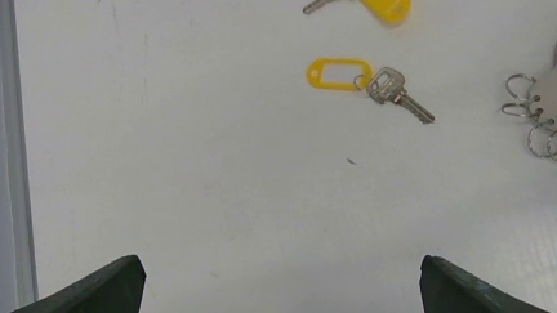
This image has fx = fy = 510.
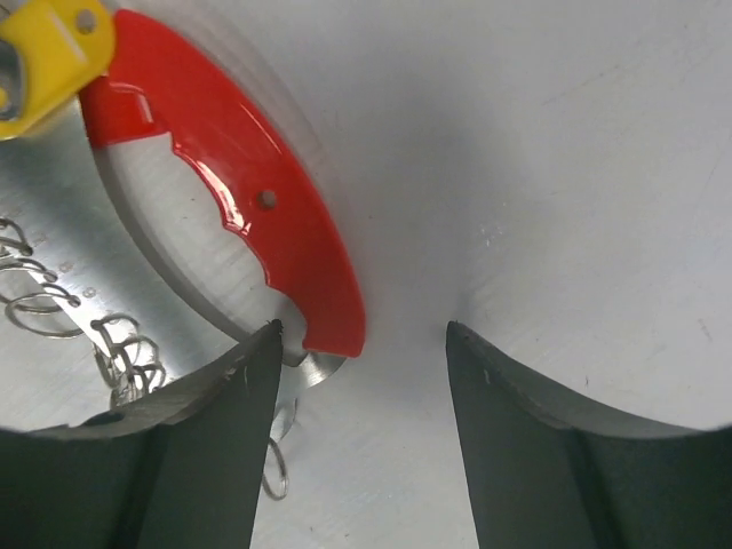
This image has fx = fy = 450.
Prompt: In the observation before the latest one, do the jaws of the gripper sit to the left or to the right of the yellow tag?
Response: left

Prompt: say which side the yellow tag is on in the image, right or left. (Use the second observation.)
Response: left

